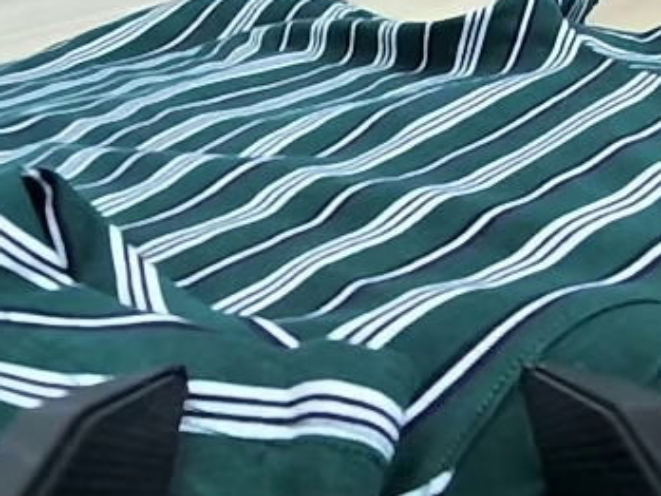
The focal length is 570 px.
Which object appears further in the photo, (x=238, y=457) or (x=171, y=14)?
(x=171, y=14)

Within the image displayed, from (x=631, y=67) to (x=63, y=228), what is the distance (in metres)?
0.224

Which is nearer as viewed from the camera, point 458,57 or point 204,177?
point 204,177

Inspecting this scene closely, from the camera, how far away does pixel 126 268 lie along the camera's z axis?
0.456 ft

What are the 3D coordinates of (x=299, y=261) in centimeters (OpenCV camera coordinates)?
(-0.8, 0.4, 15.4)

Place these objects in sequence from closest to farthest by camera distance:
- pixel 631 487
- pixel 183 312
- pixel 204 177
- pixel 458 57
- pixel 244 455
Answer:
pixel 631 487 < pixel 244 455 < pixel 183 312 < pixel 204 177 < pixel 458 57

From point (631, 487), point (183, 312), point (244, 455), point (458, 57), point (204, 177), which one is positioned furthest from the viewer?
point (458, 57)

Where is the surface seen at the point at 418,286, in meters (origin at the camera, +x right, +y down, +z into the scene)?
(0.021, 0.009, 0.141)

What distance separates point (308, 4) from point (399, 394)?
27.4 cm

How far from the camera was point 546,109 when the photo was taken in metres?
0.226

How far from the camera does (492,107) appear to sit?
231mm

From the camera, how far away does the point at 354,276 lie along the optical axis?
0.148 metres

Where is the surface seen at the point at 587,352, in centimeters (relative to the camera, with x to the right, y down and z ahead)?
(5.0, 2.1, 11.4)

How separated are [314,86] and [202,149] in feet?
0.231

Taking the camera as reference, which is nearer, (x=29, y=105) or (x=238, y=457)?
(x=238, y=457)

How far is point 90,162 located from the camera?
0.719 ft

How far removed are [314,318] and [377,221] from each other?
0.041m

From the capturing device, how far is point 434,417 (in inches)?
4.06

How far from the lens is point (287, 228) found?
16.4cm

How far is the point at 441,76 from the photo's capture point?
26.5 cm

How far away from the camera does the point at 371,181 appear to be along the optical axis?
0.575 feet

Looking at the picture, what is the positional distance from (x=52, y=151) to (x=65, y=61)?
113 millimetres

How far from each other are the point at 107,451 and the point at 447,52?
0.797ft
